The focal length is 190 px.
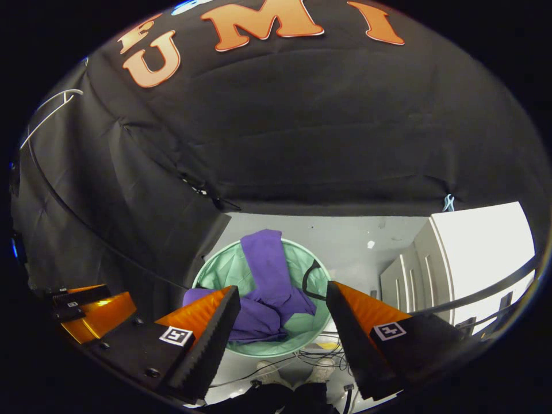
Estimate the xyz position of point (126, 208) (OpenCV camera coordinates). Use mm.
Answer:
(-813, 2, 761)

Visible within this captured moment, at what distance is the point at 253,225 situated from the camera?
49.43 inches

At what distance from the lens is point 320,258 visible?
0.94m

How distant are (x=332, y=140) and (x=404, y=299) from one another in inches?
28.15

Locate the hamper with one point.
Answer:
[221, 267]

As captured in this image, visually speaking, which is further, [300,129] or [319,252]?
[319,252]

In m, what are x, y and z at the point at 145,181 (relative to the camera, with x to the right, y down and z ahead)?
(-0.735, -0.166, 0.844)

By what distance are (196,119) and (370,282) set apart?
1.21 meters

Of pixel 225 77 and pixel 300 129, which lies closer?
pixel 225 77

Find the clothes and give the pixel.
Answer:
(267, 287)

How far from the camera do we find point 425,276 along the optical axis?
0.31 meters

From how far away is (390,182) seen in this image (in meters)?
0.79

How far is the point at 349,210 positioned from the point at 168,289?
3.987 ft

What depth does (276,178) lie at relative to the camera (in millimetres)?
962

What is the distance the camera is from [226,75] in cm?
48.6

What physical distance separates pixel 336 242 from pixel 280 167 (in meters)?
0.56

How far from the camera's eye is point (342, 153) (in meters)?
0.73

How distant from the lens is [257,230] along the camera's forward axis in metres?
1.22
